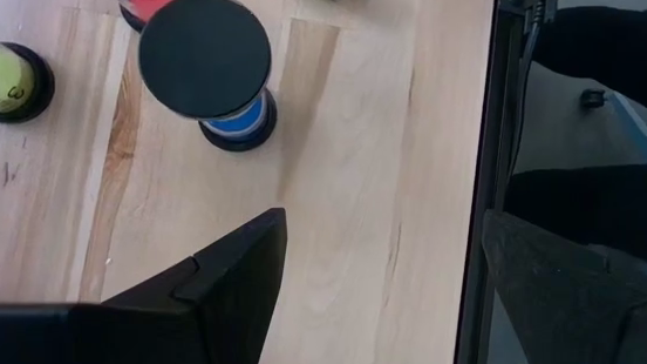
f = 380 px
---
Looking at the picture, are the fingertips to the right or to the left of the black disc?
Right.
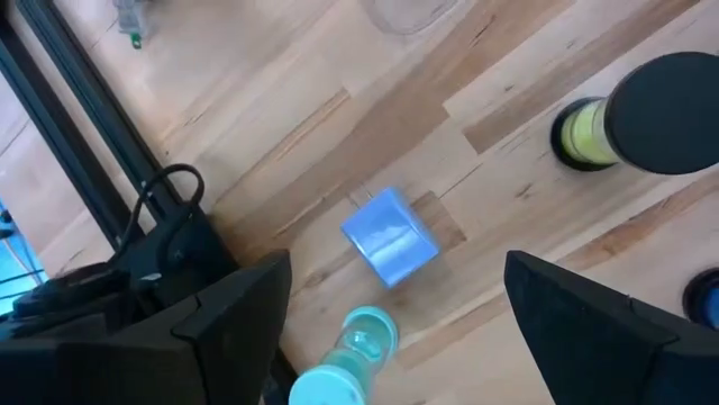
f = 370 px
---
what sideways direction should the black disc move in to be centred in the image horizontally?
Left.
